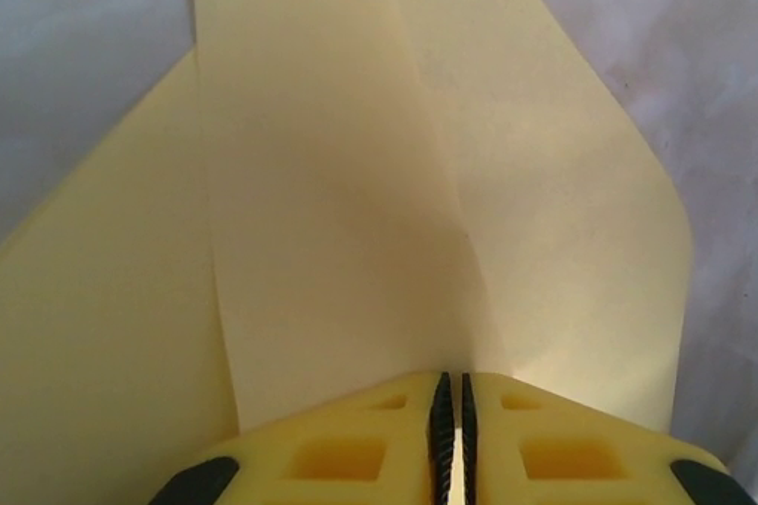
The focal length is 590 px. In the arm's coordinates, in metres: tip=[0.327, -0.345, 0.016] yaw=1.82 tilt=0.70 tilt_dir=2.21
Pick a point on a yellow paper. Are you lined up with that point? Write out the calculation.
Yellow paper: at (354, 196)
Spot straight below the gripper: (448, 396)
Error right in the image ≈ -0.016 m
Error up in the image ≈ 0.036 m
Image right, in the arm's axes = (cos(yaw), sin(yaw)) = (cos(1.82), sin(1.82)) = (-0.247, 0.969)
Image up, in the arm's axes = (-sin(yaw), cos(yaw)) = (-0.969, -0.247)
Move = error right * image right + error up * image up = -0.016 * (-0.247, 0.969) + 0.036 * (-0.969, -0.247) = (-0.031, -0.024) m
New position = tip + move = (0.327, -0.345) + (-0.031, -0.024) = (0.296, -0.369) m
Distance to move = sqrt((-0.031)^2 + (-0.024)^2) = 0.039 m
Lined up (within 0.02 m)? 0.039 >= 0.02, so no
